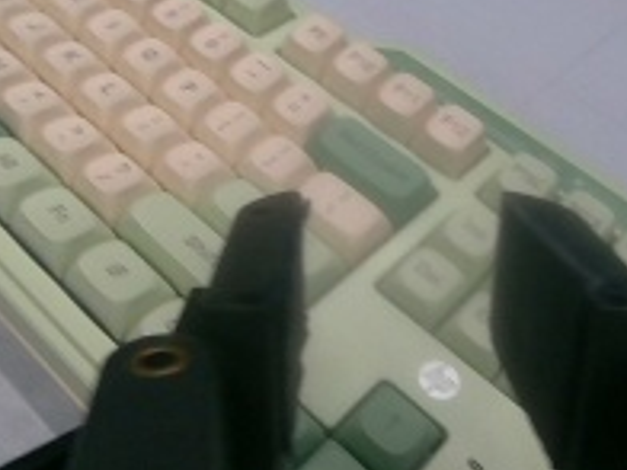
distance camera to pixel 155,158 (millimetres) ... 196
pixel 593,398 distance to camera (millimetres) ... 75
extra depth of pixel 465,203 over pixel 481,372 (millimetres) ... 32
depth to pixel 263,442 (millimetres) ... 79
closer to camera (pixel 526,238 vs pixel 171,14) ... pixel 526,238
pixel 526,238 distance from pixel 263,442 (millimetres) ... 43
